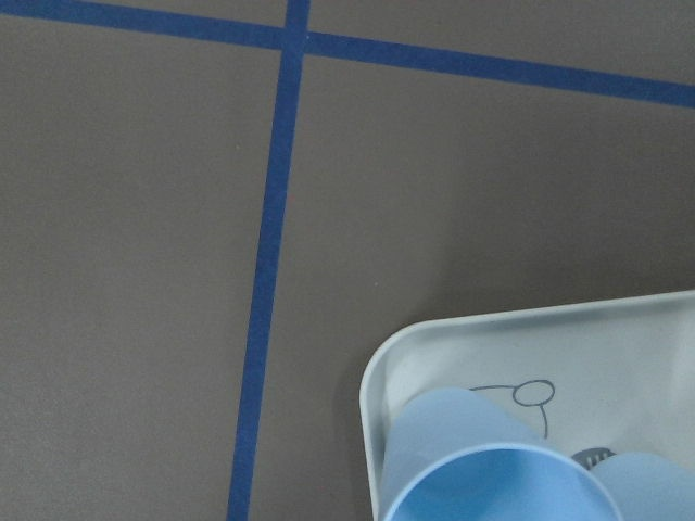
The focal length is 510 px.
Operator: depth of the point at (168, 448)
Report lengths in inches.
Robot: 9.1 inches
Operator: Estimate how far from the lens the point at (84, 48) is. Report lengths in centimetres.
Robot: 21.7 centimetres
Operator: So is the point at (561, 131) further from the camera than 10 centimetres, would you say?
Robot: yes
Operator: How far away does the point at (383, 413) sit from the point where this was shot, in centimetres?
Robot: 22.9 centimetres
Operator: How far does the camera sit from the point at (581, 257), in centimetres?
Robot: 22.7 centimetres
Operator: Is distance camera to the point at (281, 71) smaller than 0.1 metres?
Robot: no
